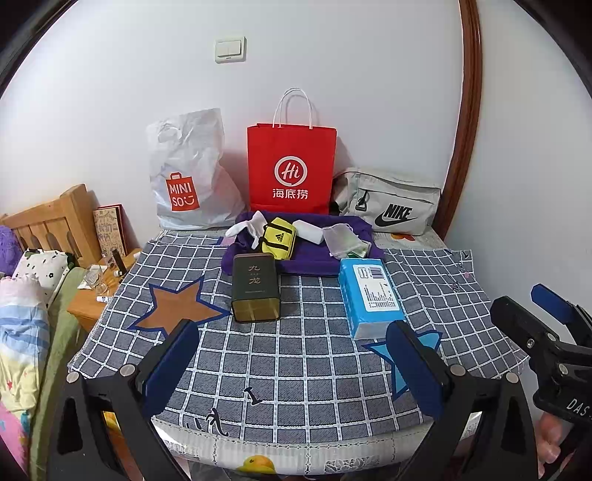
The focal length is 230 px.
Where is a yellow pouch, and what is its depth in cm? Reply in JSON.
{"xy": [278, 236], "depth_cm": 51.2}
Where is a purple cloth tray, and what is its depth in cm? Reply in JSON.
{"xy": [303, 262], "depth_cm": 46.7}
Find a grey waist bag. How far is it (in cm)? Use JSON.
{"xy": [393, 204], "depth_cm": 60.2}
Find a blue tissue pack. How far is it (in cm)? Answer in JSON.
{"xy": [373, 306], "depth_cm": 35.4}
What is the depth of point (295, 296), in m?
0.441
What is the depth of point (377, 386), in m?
0.295
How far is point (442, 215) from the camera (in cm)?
75.4
